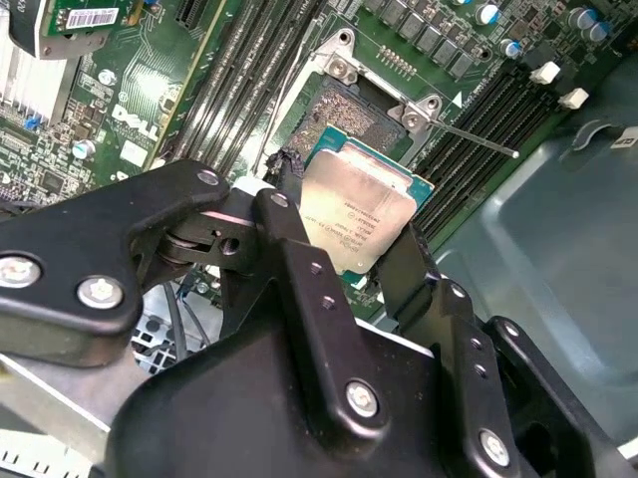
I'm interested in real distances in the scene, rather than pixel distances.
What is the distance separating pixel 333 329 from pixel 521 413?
0.210 feet

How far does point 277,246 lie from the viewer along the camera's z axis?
0.093 m

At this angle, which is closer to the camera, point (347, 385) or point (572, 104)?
point (347, 385)

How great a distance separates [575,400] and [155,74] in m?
0.221

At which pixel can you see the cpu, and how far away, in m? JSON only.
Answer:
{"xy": [364, 211], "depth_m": 0.147}

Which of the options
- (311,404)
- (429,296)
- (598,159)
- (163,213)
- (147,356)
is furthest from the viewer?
(147,356)

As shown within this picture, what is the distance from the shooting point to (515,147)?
0.212 metres

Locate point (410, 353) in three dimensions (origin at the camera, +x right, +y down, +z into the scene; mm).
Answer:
(22, 27, 92)

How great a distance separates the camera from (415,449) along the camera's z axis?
69mm

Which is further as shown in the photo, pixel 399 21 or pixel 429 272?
pixel 399 21

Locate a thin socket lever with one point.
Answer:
(478,140)

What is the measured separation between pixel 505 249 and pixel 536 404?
118 millimetres

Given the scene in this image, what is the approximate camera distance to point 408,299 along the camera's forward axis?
5.33 inches

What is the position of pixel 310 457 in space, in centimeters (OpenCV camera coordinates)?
(-0.1, 3.3, 5.8)

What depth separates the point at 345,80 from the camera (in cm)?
19.8

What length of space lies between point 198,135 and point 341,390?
0.185 m

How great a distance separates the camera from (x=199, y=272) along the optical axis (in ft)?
0.879

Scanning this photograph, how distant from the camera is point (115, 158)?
228 millimetres

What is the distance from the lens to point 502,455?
68mm
